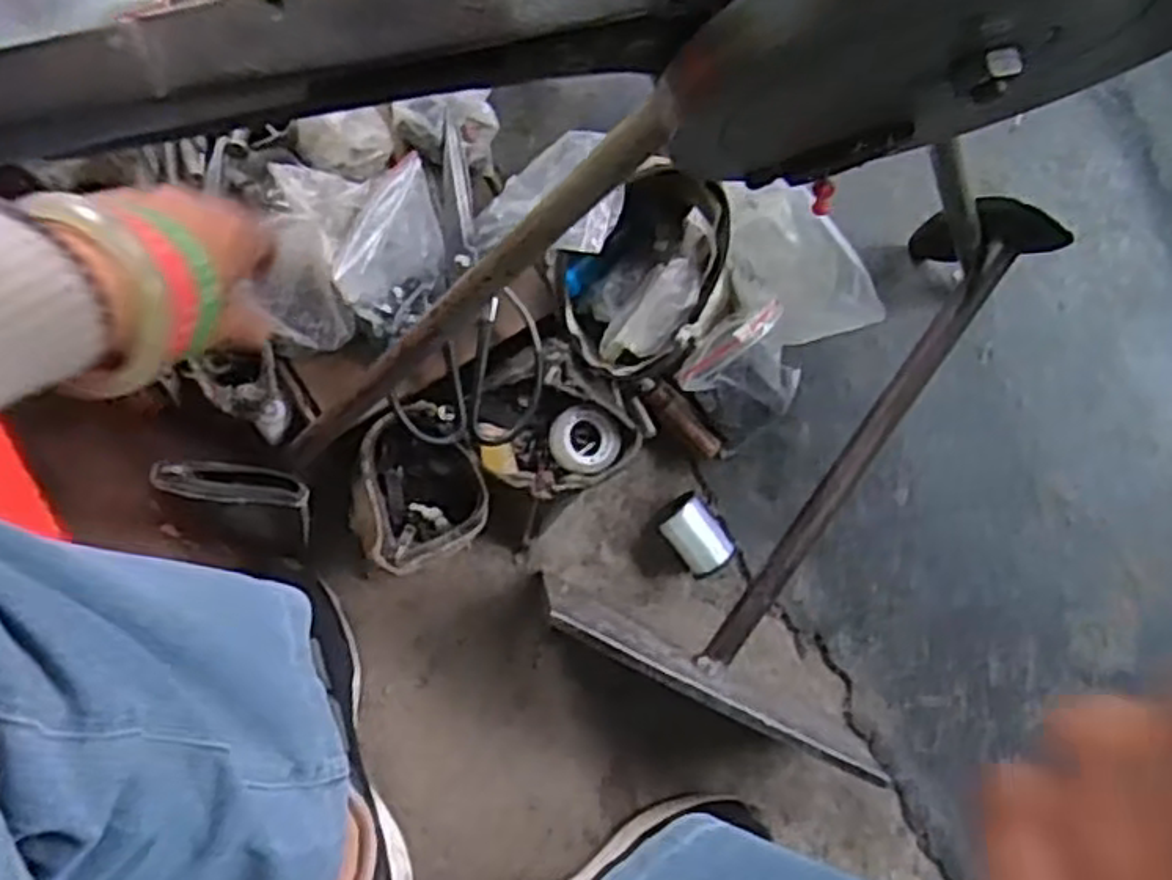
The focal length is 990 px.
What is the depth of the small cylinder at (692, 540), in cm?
70.9
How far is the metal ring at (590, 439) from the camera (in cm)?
63.5
